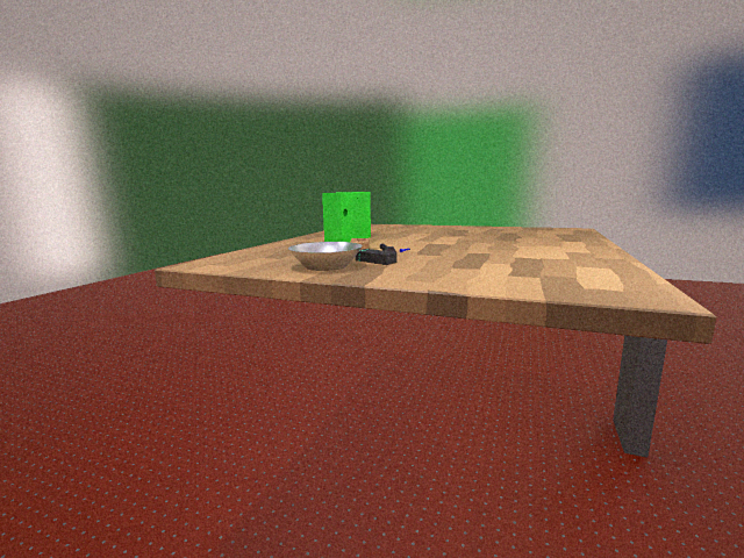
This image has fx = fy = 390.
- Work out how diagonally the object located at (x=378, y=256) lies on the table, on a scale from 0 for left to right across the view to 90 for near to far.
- 41°
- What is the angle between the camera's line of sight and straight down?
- 77°
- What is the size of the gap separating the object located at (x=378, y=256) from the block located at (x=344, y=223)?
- 19 cm
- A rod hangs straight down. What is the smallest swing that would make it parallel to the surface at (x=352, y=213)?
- 0°
